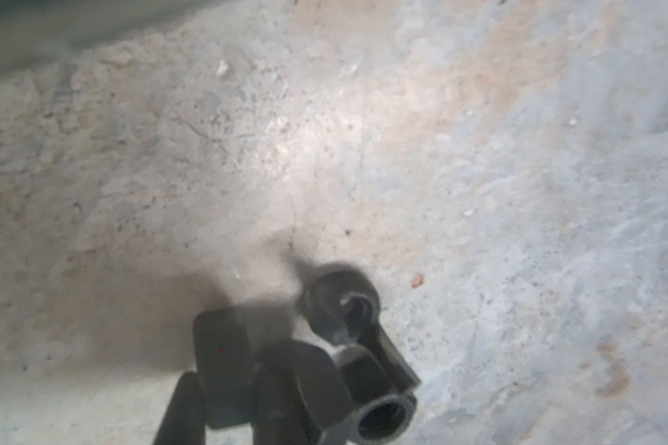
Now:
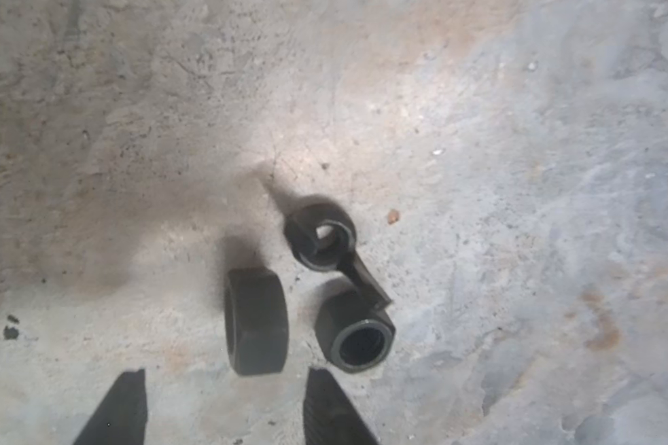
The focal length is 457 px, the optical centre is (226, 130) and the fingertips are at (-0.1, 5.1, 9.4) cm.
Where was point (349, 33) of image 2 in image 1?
[384, 90]
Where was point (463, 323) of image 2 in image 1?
[480, 381]
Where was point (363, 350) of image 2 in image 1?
[382, 423]
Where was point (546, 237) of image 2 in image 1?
[570, 293]
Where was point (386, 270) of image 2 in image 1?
[406, 334]
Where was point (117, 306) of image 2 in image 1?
[110, 389]
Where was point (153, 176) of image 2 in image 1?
[156, 250]
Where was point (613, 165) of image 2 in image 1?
[642, 219]
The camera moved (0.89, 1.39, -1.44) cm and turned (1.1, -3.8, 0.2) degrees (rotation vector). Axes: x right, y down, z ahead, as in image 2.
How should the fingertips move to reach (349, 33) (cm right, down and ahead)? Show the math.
Same point in image 1: (384, 90)
Lens distortion: small
With the camera's turn undone = (384, 90) rotated by (-1.1, 3.8, -0.2) degrees = (418, 97)
Parallax in x = 418 - 349 = 69 px
Pixels from centre = 418 - 226 = 192 px
Depth = (focal length · move right - pixels from centre · move ahead) / parallax = (457 · 0.89 - 192 · (-1.44)) / 69 = (406.73 - (-276.48)) / 69 = 683.21 / 69 = 9.9 cm
Right of the camera = (x - centre x) · depth / focal length = (349 - 226) · 9.9 / 457 = 2.7 cm
Down from the camera = (y - centre y) · depth / focal length = (33 - 130) · 9.9 / 457 = -2.1 cm
From the fingertips = (right, down, depth) - fingertips = (2.7, -2.1, 9.9) - (-0.1, 5.1, 9.4) = (2.8, -7.2, 0.5) cm
Between the fingers? no
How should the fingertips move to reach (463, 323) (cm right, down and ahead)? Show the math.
Same point in image 1: (480, 381)
Lens distortion: small
With the camera's turn undone = (480, 381) rotated by (-1.1, 3.8, -0.2) degrees = (525, 402)
Parallax in y = 402 - 323 = 79 px
Pixels from centre = 402 - 130 = 272 px
Depth = (focal length · move down - pixels from centre · move ahead) / parallax = (457 · 1.39 - 272 · (-1.44)) / 79 = (635.23 - (-391.68)) / 79 = 1026.91 / 79 = 13.0 cm
Right of the camera ≈ 6.8 cm
Down from the camera ≈ 5.1 cm
From the fingertips = (right, down, depth) - fingertips = (6.8, 5.1, 13.0) - (-0.1, 5.1, 9.4) = (6.9, 0.0, 3.6) cm
Between the fingers? no
